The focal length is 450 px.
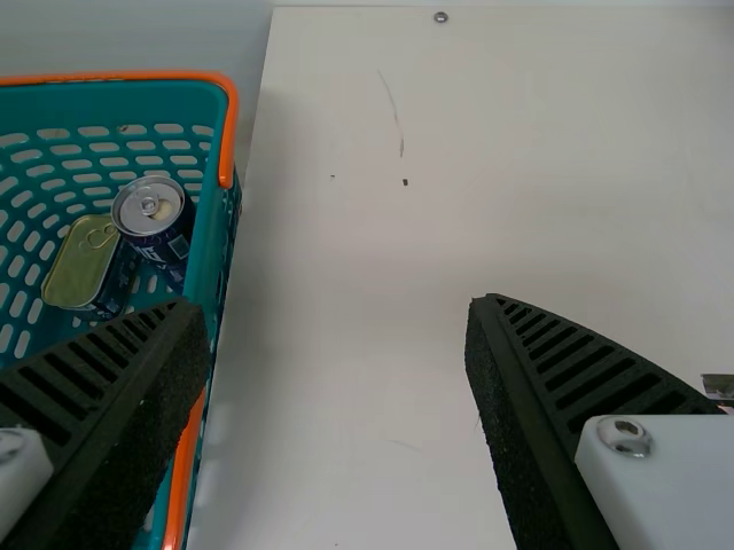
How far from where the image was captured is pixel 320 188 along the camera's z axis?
35.6cm

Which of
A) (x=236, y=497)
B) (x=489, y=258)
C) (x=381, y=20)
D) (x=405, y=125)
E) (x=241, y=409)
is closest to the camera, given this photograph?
(x=236, y=497)

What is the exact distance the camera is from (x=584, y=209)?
344 mm

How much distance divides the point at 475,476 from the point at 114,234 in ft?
1.312

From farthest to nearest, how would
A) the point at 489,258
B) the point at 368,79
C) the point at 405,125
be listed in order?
the point at 368,79 → the point at 405,125 → the point at 489,258

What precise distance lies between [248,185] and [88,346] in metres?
0.282

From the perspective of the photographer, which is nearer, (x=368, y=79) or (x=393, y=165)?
(x=393, y=165)

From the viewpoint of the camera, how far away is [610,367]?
8.4cm

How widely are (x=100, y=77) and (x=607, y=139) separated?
0.424 metres

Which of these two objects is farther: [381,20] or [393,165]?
[381,20]

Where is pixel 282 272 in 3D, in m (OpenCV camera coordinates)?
(-0.061, 0.003, 0.323)

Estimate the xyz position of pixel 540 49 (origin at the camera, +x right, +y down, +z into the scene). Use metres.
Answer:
(0.167, -0.209, 0.425)

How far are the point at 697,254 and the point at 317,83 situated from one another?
1.118ft

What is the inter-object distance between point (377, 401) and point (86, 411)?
0.220 meters

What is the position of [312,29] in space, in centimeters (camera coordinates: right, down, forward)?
(-5.4, -23.8, 44.2)

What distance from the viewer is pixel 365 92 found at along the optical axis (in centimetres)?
40.3

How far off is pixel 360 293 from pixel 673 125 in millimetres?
312

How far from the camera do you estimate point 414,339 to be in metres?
0.299

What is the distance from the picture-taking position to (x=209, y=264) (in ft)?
0.877

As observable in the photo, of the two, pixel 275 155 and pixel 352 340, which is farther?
pixel 275 155

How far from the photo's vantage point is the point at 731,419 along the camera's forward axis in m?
0.067

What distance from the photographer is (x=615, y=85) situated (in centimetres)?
40.4

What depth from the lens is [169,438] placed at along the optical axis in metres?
0.096
